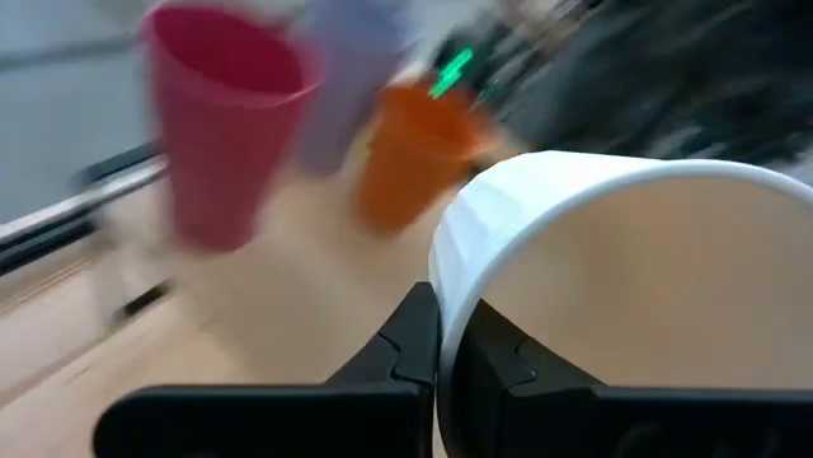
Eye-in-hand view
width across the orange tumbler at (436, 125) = 2.7 inches
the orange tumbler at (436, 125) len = 3.9 inches
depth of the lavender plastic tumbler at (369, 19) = 11.4 inches
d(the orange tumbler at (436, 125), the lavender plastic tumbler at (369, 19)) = 3.4 inches
